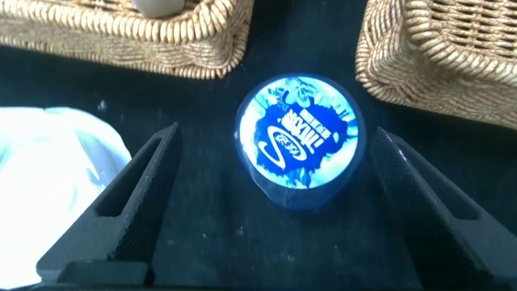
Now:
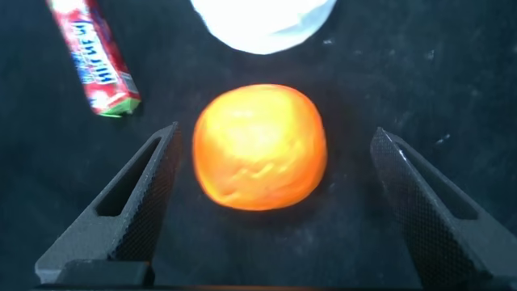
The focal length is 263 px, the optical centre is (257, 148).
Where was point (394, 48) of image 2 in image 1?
[201, 237]
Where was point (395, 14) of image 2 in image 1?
[193, 203]
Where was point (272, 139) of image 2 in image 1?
out of view
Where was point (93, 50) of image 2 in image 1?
out of view
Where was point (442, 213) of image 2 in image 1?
on the gripper
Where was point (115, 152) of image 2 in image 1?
out of view
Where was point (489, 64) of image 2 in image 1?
[290, 235]
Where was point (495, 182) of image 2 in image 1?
out of view
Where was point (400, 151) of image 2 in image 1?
on the gripper
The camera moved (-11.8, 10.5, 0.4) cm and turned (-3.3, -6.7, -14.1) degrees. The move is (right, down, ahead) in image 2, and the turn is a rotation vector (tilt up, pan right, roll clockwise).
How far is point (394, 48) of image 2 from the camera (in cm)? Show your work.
In image 1: (201, 237)
Lens distortion: small
With the camera's turn undone = (201, 237) rotated by (3.3, 6.7, 14.1) degrees = (216, 207)
Parallax in x = 216 − 394 = -178 px
Pixels from centre = 216 − 257 = -41 px
Depth = (focal length × move right − pixels from centre × move ahead) ÷ parallax = (263 × (-11.8) − (-41) × 0.4) ÷ (-178) = (-3103.4 − (-16.4)) ÷ (-178) = -3087 ÷ (-178) = 17.3 cm
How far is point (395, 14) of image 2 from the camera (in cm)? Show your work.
In image 1: (193, 203)
Lens distortion: small
With the camera's turn undone = (193, 203) rotated by (3.3, 6.7, 14.1) degrees = (216, 173)
Parallax in x = 216 − 395 = -179 px
Pixels from centre = 216 − 257 = -41 px
Depth = (focal length × move right − pixels from centre × move ahead) ÷ parallax = (263 × (-11.8) − (-41) × 0.4) ÷ (-179) = (-3103.4 − (-16.4)) ÷ (-179) = -3087 ÷ (-179) = 17.2 cm
